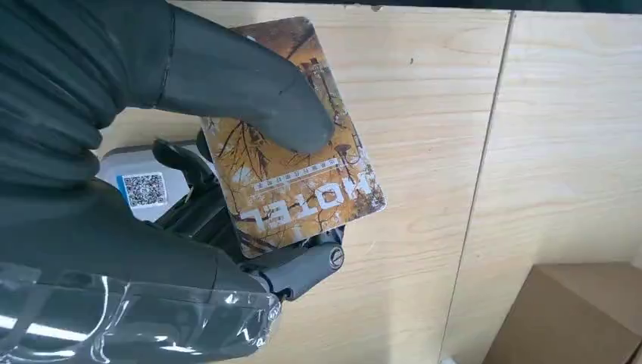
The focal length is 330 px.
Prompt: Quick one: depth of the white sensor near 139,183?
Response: Roughly 21 centimeters.

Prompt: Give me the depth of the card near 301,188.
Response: 12 centimeters, roughly.

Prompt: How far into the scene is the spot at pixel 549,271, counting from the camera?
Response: The spot at pixel 549,271 sits about 40 centimeters away.

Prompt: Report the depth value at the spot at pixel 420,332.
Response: Estimated at 42 centimeters.

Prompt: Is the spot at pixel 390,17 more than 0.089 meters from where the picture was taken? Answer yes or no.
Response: Yes

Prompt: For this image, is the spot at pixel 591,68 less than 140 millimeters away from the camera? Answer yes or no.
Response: No

